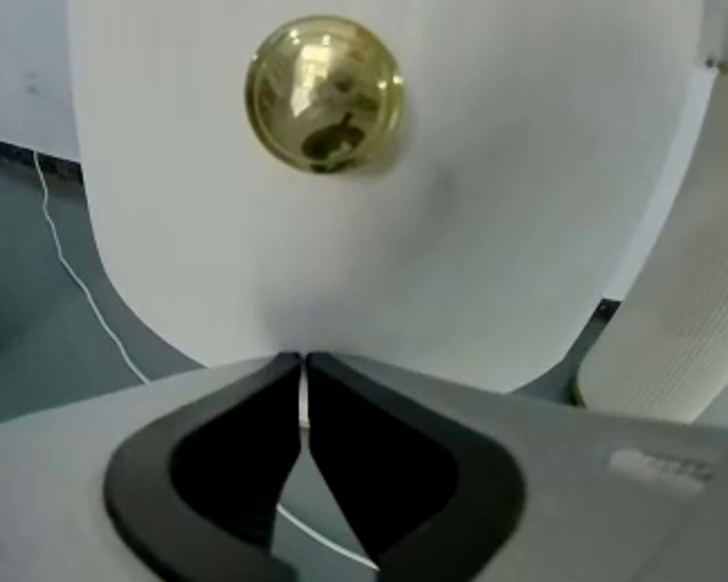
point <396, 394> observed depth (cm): 9.1
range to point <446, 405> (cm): 8.5
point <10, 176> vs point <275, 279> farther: point <10, 176>
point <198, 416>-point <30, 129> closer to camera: point <198, 416>
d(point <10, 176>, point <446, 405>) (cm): 176.3
